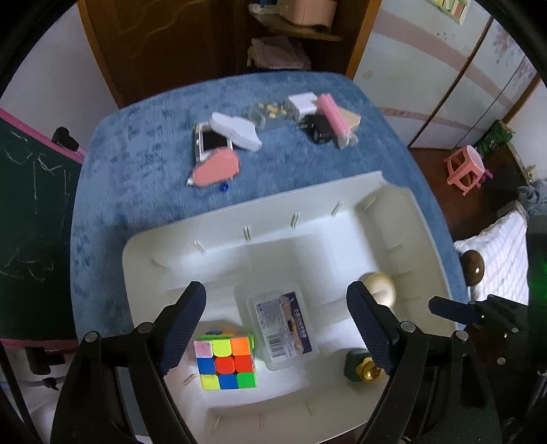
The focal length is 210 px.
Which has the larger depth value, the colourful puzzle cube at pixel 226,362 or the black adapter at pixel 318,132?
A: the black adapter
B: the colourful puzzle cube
A: the black adapter
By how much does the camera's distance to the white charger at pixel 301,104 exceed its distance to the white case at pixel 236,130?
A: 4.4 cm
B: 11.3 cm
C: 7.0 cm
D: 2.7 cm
A: 4.4 cm
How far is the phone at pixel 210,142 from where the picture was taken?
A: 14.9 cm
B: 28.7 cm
B: 28.7 cm
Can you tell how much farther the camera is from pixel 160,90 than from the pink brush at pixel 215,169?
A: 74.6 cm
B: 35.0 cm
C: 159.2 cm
A: 74.6 cm
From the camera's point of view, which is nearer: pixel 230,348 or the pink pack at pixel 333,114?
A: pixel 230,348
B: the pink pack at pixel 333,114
A: pixel 230,348
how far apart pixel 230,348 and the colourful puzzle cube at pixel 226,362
1.5 cm
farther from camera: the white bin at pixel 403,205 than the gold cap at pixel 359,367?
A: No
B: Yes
B: Yes
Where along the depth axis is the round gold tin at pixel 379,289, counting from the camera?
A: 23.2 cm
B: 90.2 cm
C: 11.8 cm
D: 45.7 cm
A: 23.2 cm
